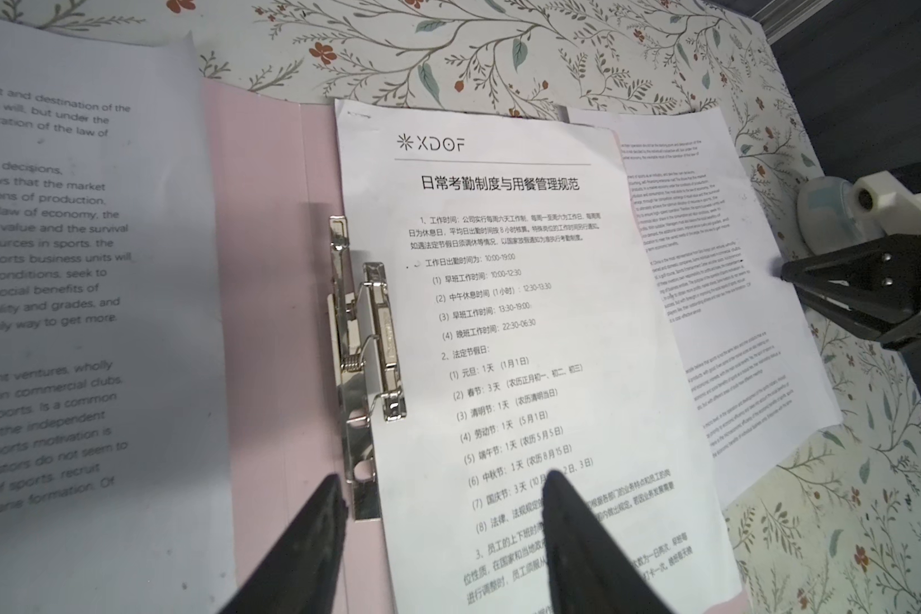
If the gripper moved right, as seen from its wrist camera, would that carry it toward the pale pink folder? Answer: no
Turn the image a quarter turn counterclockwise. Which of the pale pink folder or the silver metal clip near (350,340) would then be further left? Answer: the pale pink folder
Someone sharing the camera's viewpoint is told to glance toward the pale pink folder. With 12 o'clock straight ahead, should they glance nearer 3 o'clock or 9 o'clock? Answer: 9 o'clock
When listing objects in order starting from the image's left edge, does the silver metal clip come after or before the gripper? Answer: before
